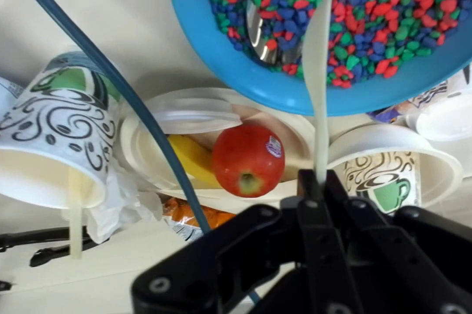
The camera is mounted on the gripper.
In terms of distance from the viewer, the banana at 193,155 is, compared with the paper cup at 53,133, farther.
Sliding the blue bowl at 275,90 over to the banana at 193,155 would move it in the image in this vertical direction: down.
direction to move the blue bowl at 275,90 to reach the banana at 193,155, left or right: left
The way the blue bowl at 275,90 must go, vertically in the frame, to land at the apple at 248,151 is down.
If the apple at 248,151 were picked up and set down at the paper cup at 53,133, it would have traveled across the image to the left.
